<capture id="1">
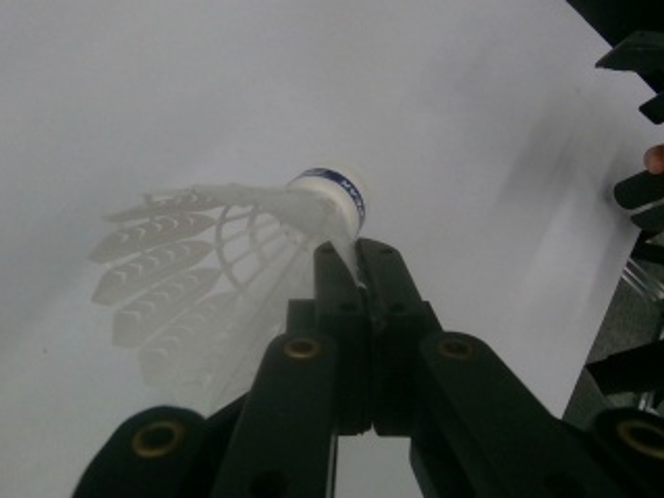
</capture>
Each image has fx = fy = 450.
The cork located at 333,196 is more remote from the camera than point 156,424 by 7.7 cm.
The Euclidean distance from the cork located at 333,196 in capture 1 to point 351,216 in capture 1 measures 0.9 cm.
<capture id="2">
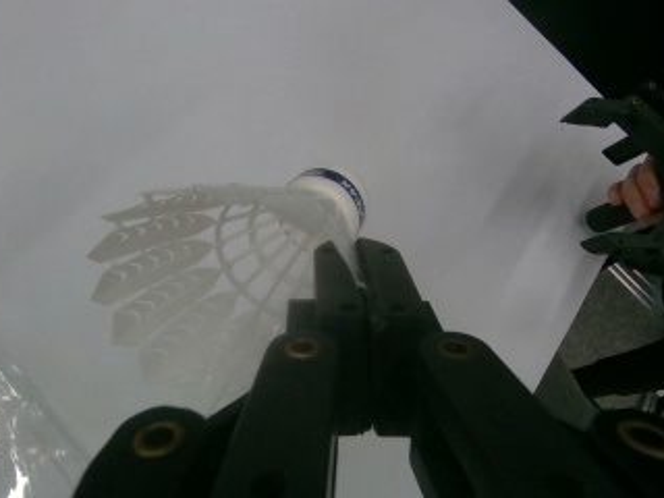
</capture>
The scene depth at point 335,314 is 8.4 cm.
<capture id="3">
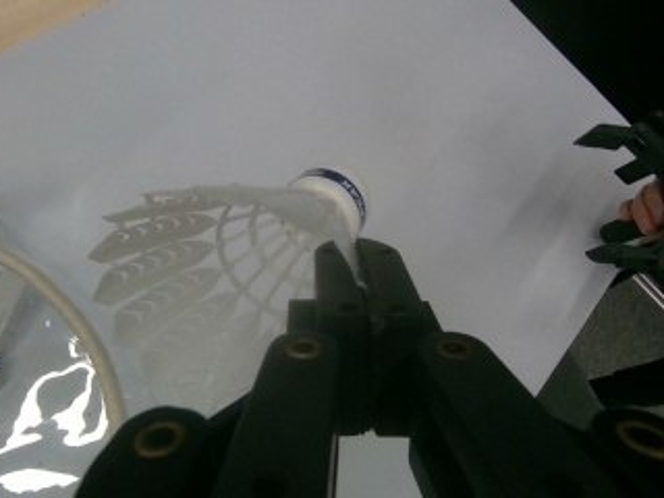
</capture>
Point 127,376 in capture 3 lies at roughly 30.2 cm from the camera.
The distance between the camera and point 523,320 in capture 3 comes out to 41.7 cm.
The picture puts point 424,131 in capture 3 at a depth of 43.8 cm.
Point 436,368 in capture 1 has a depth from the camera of 6.7 cm.
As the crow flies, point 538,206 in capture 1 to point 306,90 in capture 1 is 18.8 cm.
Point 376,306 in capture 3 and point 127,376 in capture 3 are 27.3 cm apart.
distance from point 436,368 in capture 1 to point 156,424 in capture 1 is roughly 4.0 cm
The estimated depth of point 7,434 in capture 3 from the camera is 27.2 cm.
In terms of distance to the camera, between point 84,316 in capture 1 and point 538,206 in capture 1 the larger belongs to point 538,206 in capture 1.
